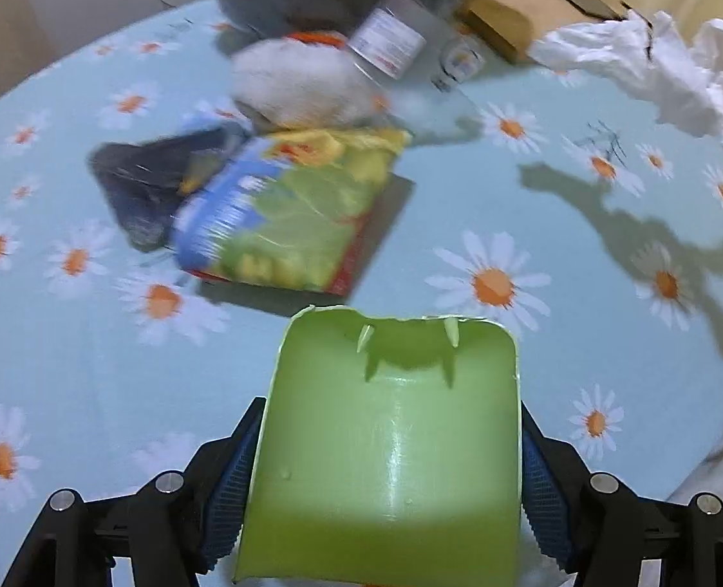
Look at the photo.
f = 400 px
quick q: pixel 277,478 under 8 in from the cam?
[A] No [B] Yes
[B] Yes
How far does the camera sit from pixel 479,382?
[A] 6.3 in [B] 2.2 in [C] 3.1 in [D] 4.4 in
[D] 4.4 in
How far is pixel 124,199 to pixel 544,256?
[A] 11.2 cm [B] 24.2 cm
[B] 24.2 cm
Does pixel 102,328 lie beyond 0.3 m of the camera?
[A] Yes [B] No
[B] No
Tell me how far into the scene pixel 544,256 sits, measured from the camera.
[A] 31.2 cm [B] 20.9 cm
[B] 20.9 cm
